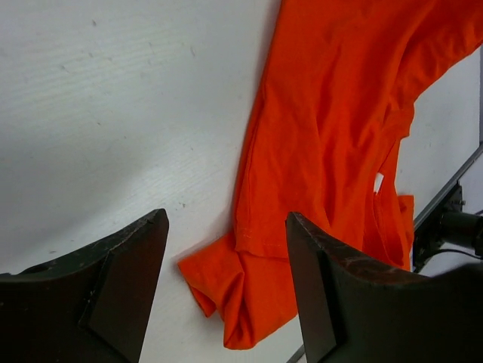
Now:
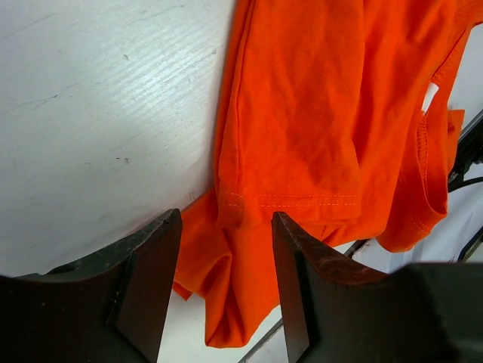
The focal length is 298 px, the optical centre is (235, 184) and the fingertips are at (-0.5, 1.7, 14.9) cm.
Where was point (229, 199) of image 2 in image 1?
[243, 232]
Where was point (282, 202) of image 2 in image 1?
[277, 243]
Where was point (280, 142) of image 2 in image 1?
[274, 203]
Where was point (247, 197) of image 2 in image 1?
[254, 235]
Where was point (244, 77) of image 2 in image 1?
[252, 161]
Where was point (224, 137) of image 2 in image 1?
[240, 195]
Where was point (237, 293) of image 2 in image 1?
[247, 302]
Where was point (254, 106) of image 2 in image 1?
[258, 178]
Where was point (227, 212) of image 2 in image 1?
[242, 240]
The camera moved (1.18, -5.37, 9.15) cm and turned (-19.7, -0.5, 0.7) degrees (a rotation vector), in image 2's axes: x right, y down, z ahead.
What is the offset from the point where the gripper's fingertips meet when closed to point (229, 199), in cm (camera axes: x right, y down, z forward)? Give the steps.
Match in image 1: (243, 232)
Lens distortion: small
With the camera's turn undone = (243, 232) rotated by (19.7, 0.5, -0.7) degrees = (246, 128)
Parallax in y = 128 - 199 = -71 px
Pixels from centre = 128 - 184 = -56 px
Depth = (focal length · move down - pixels from centre · move ahead) / parallax = (298 · (-5.37) - (-56) · 9.15) / (-71) = (-1600.26 - (-512.4)) / (-71) = -1087.86 / (-71) = 15.3 cm
Right of the camera = (x - centre x) · depth / focal length = (229 - 235) · 15.3 / 298 = -0.3 cm
Down from the camera = (y - centre y) · depth / focal length = (199 - 184) · 15.3 / 298 = 0.8 cm
From the fingertips = (right, down, depth) - fingertips = (-0.3, 0.8, 15.3) - (-0.5, 1.7, 14.9) = (0.2, -0.9, 0.4) cm
Between the fingers? maybe
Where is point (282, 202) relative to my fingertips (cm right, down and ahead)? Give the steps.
Match in image 1: (277, 243)
Lens distortion: small
With the camera's turn undone = (277, 243) rotated by (19.7, 0.5, -0.7) degrees = (279, 139)
Parallax in y = 139 - 202 = -63 px
Pixels from centre = 139 - 184 = -45 px
Depth = (focal length · move down - pixels from centre · move ahead) / parallax = (298 · (-5.37) - (-45) · 9.15) / (-63) = (-1600.26 - (-411.75)) / (-63) = -1188.51 / (-63) = 18.9 cm
Right of the camera = (x - centre x) · depth / focal length = (282 - 235) · 18.9 / 298 = 3.0 cm
Down from the camera = (y - centre y) · depth / focal length = (202 - 184) · 18.9 / 298 = 1.1 cm
From the fingertips = (right, down, depth) - fingertips = (3.0, 1.1, 18.9) - (-0.5, 1.7, 14.9) = (3.5, -0.6, 4.0) cm
Between the fingers? no
